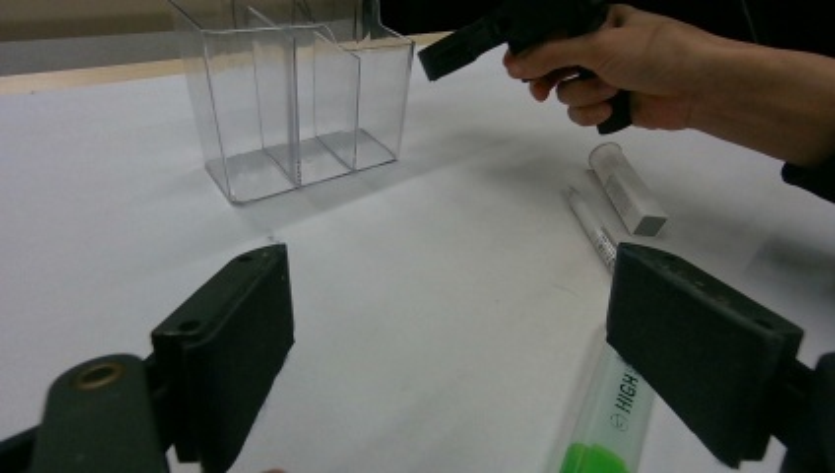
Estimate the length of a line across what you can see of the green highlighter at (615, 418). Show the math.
True size ≈ 2.5 cm
Edge pixels: (583, 407), (644, 428)
Size in pixels = √((644 − 583)² + (428 − 407)²) = 65 px
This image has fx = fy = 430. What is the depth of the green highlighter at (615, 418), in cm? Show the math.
Distance from the camera = focal length × true size / size in pixels = 430 × 2.5 / 65 = 16.5 cm
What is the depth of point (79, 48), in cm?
139.1
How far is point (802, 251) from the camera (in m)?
0.310
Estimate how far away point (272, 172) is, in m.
0.258
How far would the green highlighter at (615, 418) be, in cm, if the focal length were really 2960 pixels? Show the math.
Distance from the camera = focal length × true size / size in pixels = 2960 × 2.5 / 65 = 113.8 cm
